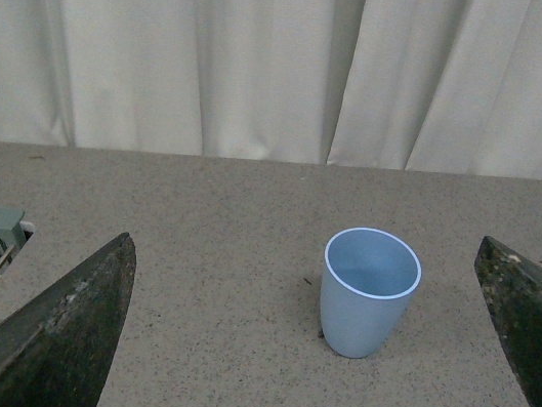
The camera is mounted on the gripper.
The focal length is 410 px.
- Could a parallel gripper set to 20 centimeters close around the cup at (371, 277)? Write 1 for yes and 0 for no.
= 1
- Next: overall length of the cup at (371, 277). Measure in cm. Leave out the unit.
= 11.5
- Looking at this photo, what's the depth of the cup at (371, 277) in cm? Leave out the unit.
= 39.1
